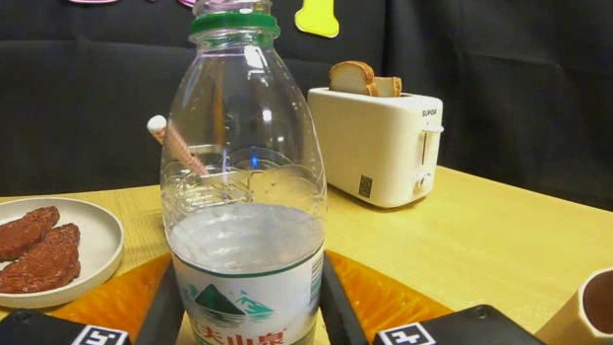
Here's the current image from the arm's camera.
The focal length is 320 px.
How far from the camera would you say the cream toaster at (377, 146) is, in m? 0.417 m
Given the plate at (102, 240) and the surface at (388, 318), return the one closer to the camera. the surface at (388, 318)
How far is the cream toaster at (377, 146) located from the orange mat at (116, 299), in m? 0.371 m
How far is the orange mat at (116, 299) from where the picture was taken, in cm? 9.5 cm
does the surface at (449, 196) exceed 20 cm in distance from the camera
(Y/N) Y
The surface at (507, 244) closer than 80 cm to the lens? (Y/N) Y
